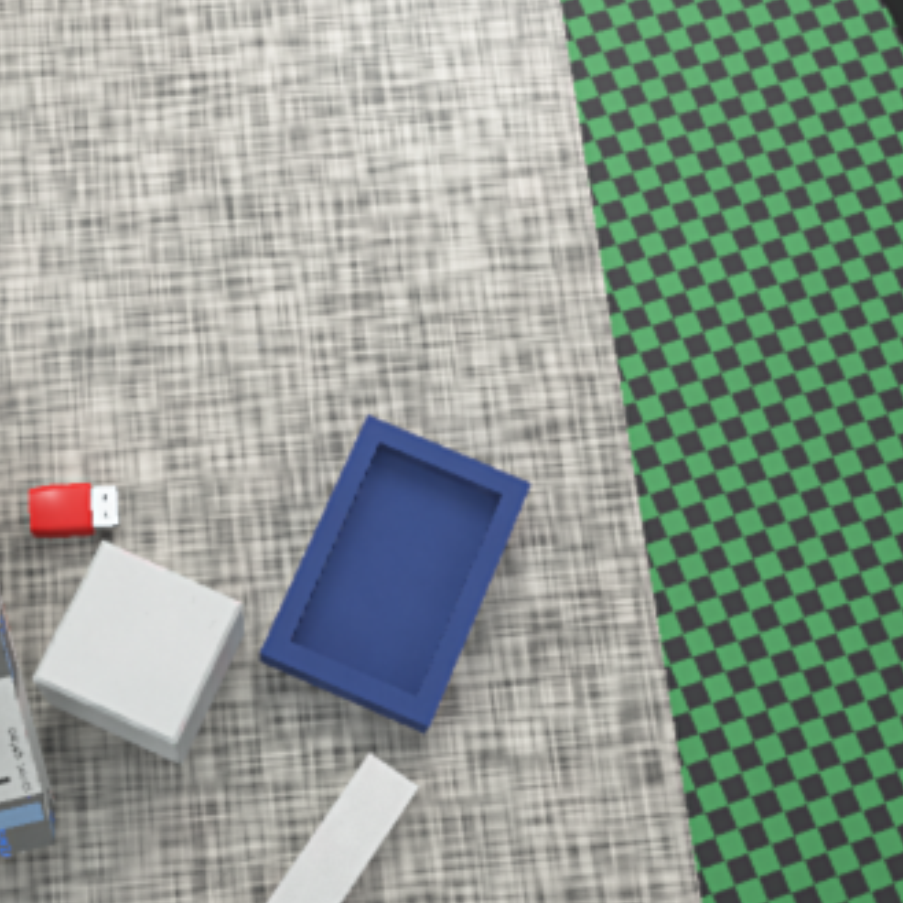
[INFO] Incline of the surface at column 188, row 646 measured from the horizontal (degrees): 0°
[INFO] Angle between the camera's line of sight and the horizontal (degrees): 71°
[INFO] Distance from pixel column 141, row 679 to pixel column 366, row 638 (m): 0.088 m
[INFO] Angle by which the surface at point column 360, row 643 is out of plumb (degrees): 90°
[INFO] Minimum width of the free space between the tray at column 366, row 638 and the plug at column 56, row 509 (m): 0.064 m
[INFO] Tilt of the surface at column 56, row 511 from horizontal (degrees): 1°
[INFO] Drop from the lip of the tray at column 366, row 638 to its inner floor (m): 0.008 m
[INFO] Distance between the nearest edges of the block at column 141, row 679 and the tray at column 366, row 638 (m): 0.009 m
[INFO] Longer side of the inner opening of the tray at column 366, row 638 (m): 0.078 m
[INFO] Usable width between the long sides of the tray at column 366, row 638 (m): 0.047 m
